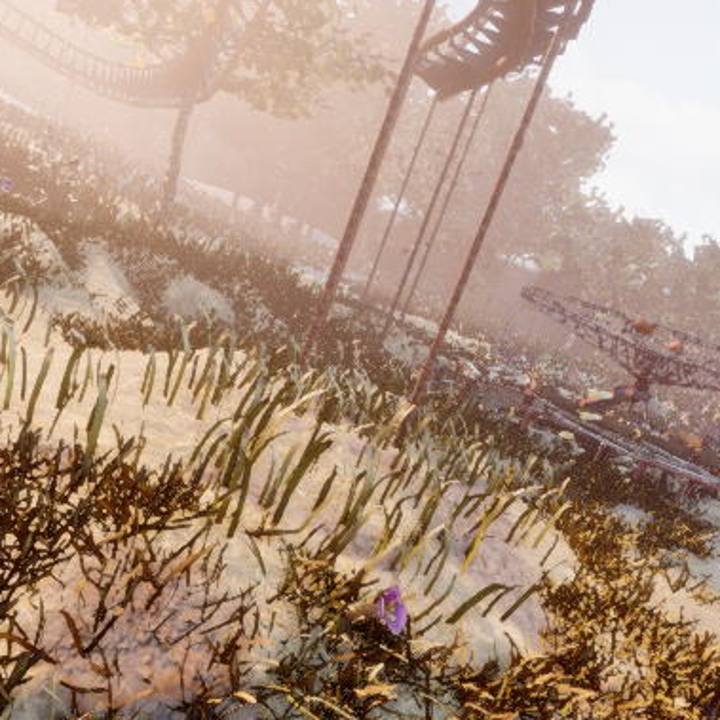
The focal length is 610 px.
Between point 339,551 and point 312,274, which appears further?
point 312,274

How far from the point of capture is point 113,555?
3.90 meters

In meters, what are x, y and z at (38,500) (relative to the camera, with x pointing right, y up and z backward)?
(-2.18, -0.95, -4.00)

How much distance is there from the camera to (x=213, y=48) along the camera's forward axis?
25895 millimetres

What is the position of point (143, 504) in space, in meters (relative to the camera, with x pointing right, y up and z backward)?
(-1.69, -1.13, -4.63)

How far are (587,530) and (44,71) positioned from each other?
8823cm

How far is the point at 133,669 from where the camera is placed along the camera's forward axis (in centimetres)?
326

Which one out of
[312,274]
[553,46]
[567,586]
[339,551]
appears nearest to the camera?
[339,551]

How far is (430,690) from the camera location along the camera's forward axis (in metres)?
4.83

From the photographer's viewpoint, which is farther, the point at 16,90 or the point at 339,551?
the point at 16,90

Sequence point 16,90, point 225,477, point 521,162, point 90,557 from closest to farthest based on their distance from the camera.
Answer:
point 90,557 < point 225,477 < point 16,90 < point 521,162

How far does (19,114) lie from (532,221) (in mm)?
57755

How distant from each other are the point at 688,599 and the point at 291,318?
13502 mm

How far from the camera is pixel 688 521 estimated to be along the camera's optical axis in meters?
13.5

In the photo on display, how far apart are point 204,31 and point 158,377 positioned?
22.8 metres

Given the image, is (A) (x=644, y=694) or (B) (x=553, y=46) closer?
(A) (x=644, y=694)

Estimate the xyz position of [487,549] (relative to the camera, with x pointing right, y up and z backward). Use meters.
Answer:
(1.74, -2.63, -8.40)

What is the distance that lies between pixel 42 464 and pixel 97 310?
9298 mm

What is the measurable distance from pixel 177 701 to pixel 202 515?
142 centimetres

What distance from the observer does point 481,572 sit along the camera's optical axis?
748 centimetres

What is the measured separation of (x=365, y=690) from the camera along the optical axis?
3.89 meters

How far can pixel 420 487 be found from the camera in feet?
29.4

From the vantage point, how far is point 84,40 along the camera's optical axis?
183 feet
